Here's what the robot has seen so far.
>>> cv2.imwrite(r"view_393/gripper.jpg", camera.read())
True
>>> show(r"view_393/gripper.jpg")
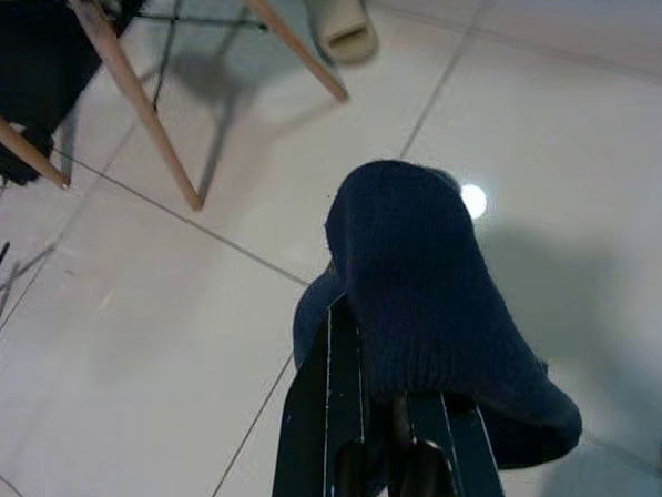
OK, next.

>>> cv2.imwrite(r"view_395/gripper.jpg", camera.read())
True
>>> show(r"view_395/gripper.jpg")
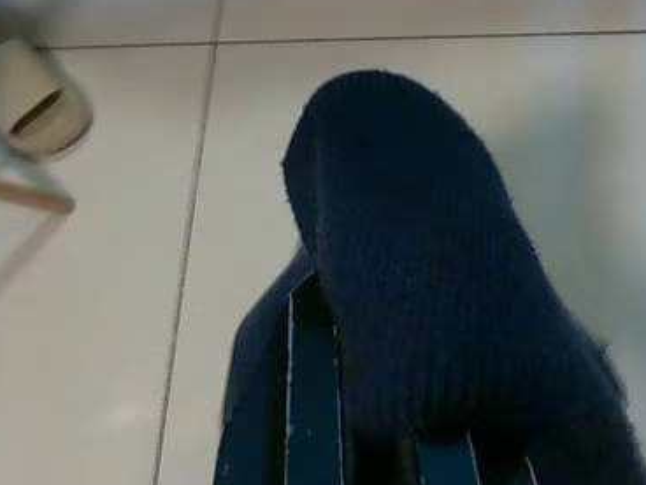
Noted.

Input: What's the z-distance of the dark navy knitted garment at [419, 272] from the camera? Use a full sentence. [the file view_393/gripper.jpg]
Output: The scene depth at the dark navy knitted garment at [419, 272] is 0.082 m.
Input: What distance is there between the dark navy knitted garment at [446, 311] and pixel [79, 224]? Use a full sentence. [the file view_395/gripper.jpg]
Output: Taking depth into account, the dark navy knitted garment at [446, 311] and pixel [79, 224] are 0.829 m apart.
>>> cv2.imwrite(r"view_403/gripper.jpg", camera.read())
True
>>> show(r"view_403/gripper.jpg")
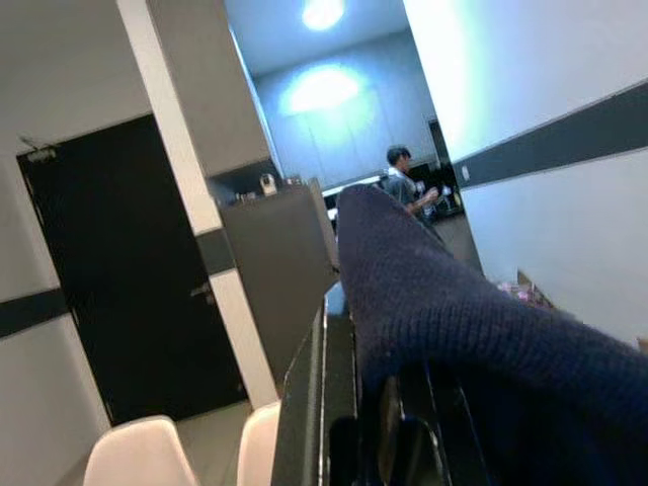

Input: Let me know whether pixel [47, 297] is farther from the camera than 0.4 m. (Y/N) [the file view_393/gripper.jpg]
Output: Y
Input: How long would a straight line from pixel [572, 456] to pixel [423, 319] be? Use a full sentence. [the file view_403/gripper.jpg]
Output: Pixel [572, 456] and pixel [423, 319] sit about 0.036 m from each other.
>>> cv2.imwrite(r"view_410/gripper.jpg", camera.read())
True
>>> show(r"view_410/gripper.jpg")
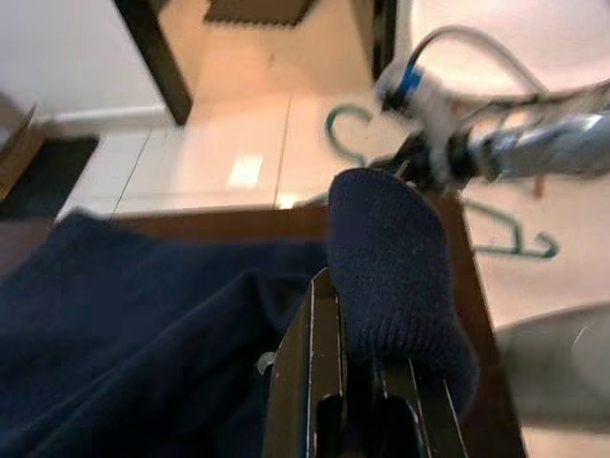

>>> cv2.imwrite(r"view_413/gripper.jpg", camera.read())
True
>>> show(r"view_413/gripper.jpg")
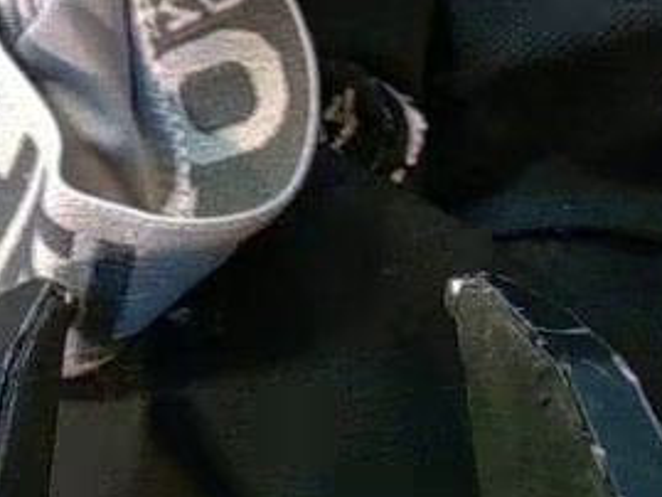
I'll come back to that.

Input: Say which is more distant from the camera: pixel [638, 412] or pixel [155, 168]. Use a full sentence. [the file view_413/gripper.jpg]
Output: Comparing how far pixel [638, 412] and pixel [155, 168] are from the camera, the farther is pixel [155, 168].
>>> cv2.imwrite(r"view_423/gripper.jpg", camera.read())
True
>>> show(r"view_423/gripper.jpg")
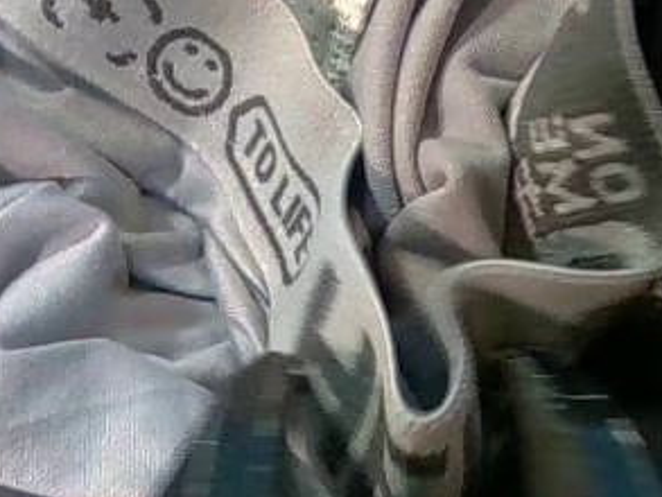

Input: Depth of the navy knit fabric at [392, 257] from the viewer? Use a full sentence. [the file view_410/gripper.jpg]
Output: The navy knit fabric at [392, 257] sits 0.078 m from the camera.
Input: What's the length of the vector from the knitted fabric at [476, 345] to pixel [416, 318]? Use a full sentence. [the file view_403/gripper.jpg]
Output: The real-world distance between the knitted fabric at [476, 345] and pixel [416, 318] is approximately 0.010 m.
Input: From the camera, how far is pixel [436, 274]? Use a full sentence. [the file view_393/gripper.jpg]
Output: The picture puts pixel [436, 274] at a depth of 0.082 m.
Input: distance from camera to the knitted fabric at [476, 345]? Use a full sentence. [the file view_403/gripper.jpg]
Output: The camera is separated from the knitted fabric at [476, 345] by 0.064 m.
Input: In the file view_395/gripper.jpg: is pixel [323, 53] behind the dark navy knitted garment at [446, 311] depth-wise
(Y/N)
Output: Y
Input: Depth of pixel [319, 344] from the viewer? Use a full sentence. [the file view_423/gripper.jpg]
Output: The distance between the camera and pixel [319, 344] comes out to 0.096 m.
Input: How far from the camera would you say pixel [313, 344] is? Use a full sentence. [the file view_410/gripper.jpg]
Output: The z-distance from the camera to pixel [313, 344] is 0.070 m.
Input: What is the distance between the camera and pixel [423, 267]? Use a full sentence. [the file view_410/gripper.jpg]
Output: The estimated depth of pixel [423, 267] from the camera is 0.078 m.
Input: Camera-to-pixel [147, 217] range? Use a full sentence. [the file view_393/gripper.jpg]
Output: Seen from the camera, pixel [147, 217] lies at a depth of 0.935 m.
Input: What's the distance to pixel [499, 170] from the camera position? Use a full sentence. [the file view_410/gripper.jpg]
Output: Judging by eye, pixel [499, 170] is 0.370 m from the camera.
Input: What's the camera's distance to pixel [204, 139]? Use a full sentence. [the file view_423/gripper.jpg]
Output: Pixel [204, 139] appears at a camera distance of 0.117 m.
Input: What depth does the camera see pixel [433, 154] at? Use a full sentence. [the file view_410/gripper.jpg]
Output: The range from the camera to pixel [433, 154] is 0.397 m.
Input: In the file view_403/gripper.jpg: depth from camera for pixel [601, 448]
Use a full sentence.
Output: Measured from the camera, pixel [601, 448] is 0.066 m away.
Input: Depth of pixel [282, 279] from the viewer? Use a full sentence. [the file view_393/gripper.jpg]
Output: The depth of pixel [282, 279] is 0.826 m.
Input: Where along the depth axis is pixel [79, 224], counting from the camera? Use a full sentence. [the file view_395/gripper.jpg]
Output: Measured from the camera, pixel [79, 224] is 0.845 m away.
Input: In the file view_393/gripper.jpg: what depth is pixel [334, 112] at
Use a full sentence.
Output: The camera is separated from pixel [334, 112] by 0.882 m.
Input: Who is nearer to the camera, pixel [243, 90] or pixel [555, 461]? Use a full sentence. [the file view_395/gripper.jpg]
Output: Of the two, pixel [243, 90] and pixel [555, 461], the one nearest the camera is pixel [555, 461].
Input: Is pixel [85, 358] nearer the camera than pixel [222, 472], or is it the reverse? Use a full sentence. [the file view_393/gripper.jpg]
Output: Checking pixel [85, 358] against pixel [222, 472], the one with less depth is pixel [222, 472].
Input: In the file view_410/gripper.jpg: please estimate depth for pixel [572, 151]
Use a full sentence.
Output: The distance between the camera and pixel [572, 151] comes out to 0.334 m.
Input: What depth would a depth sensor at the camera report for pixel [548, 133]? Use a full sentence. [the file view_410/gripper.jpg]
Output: Along the camera's viewing axis, pixel [548, 133] is 0.340 m out.
